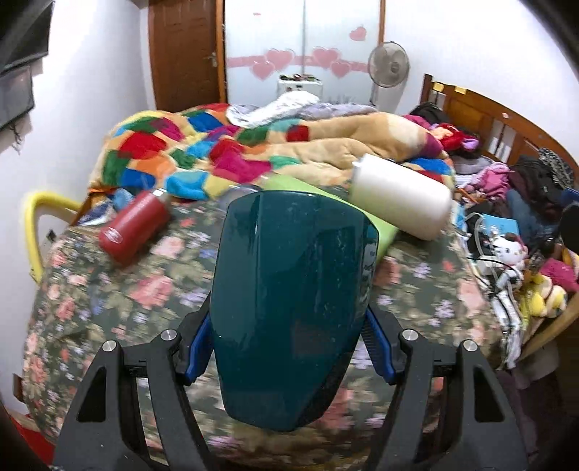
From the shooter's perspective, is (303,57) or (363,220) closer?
(363,220)

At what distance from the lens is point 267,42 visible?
1.404 metres

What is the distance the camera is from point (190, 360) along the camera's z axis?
6.2 centimetres

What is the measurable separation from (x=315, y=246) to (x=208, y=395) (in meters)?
0.178

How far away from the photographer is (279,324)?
0.067 m

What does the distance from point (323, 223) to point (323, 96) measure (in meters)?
2.193

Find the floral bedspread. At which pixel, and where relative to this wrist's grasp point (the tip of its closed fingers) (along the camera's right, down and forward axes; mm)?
[109,290], offset (-238, 40, 83)

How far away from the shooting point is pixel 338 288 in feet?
0.236

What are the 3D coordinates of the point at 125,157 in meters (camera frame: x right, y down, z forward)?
(-0.499, -0.231, 0.509)

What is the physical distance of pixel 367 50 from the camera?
1.504 m

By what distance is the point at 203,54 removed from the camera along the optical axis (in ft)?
5.639

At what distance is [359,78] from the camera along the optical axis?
171.0 cm

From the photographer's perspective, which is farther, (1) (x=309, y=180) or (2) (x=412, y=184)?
(1) (x=309, y=180)

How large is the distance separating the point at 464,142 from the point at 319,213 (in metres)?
1.141

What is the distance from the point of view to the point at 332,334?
70 millimetres

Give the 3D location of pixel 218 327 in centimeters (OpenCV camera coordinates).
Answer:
(-2.6, 3.4, 7.3)

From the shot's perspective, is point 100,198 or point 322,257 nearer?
point 322,257

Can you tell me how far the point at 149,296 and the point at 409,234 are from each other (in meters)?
0.348

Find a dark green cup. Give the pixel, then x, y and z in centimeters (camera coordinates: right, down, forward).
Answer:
(293, 308), at (0.1, 2.4, 6.8)
